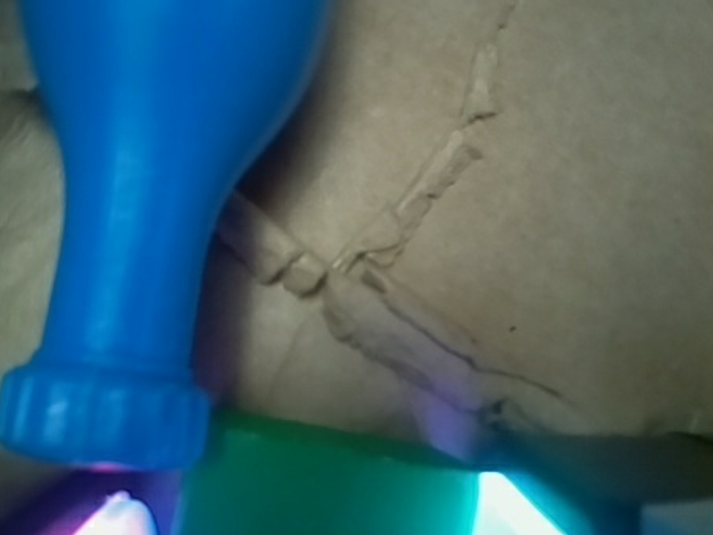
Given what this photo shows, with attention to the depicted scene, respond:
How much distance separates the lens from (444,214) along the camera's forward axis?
0.07 metres

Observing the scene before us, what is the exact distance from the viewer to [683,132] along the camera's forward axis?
8.4cm

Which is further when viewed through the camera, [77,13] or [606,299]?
[606,299]

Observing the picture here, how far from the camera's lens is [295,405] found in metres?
0.07

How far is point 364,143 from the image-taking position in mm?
74

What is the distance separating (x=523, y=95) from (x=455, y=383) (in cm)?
4.3

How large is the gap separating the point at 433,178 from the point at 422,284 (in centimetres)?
1.5

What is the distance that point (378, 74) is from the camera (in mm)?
77

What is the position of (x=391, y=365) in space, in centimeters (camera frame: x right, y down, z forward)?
(0.5, 1.3, 6.8)

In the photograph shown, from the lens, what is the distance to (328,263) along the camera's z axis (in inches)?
2.73

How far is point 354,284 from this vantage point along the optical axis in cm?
7.0

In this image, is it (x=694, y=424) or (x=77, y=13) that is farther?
(x=694, y=424)

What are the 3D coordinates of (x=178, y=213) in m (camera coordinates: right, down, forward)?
(-0.016, -0.005, 0.045)

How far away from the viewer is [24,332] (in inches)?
2.39

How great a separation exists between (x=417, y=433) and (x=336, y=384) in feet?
0.04

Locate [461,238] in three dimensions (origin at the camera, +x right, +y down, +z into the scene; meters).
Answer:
(0.014, -0.004, 0.074)

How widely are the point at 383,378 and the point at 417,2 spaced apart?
5.6cm

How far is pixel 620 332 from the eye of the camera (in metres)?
0.07

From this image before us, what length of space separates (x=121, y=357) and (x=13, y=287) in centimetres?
3.2

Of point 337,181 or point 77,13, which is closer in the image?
point 77,13
